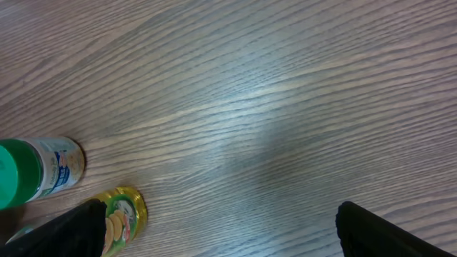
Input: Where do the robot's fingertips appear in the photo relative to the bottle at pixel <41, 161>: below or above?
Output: In the photo, the robot's fingertips are below the bottle at pixel <41, 161>.
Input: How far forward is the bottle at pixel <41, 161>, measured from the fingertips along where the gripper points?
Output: Looks like 12.1 centimeters.
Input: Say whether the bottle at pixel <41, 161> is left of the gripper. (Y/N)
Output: Y
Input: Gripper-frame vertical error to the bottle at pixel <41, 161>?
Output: Move the gripper 5.5 centimeters down.
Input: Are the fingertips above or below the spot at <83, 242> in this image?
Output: In the image, the fingertips are above the spot at <83, 242>.
